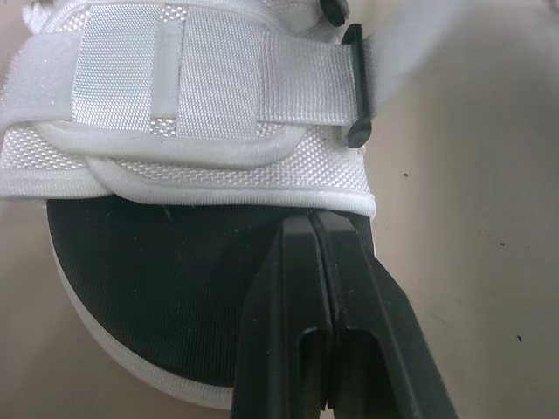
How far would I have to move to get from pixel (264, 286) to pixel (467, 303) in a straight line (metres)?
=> 0.090 m
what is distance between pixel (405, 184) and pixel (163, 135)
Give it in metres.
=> 0.107 m
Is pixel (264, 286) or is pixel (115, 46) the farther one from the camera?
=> Pixel (115, 46)
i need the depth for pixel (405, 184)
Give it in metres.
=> 0.153 m
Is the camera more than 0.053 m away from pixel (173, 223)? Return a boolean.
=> True
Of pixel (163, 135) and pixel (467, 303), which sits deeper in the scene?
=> Pixel (467, 303)
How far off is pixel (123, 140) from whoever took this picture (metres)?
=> 0.089 m
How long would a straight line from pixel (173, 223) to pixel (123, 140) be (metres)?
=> 0.025 m
